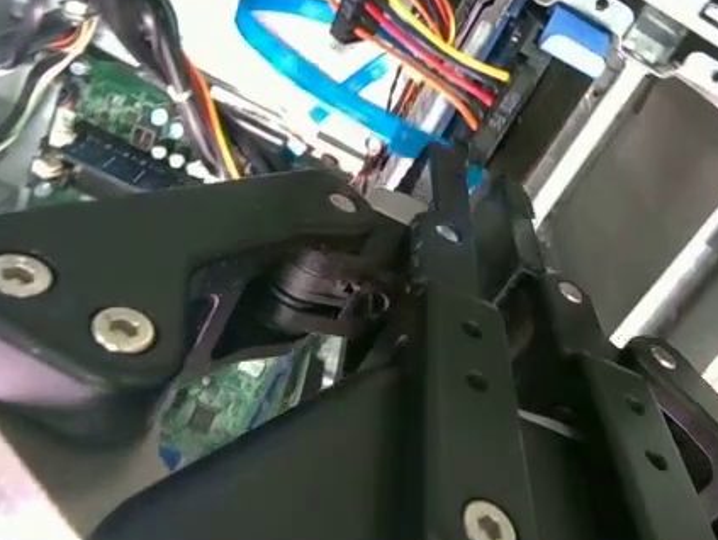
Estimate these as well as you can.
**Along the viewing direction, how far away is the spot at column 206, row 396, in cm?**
about 42.5 centimeters

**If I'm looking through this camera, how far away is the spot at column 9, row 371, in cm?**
about 6.7 centimeters

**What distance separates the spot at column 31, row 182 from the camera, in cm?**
about 36.8 centimeters

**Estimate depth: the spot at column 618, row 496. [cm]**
about 7.6 centimeters

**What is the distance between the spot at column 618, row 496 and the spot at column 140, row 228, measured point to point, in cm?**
about 6.5 centimeters

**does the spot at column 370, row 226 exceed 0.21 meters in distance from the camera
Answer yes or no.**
no

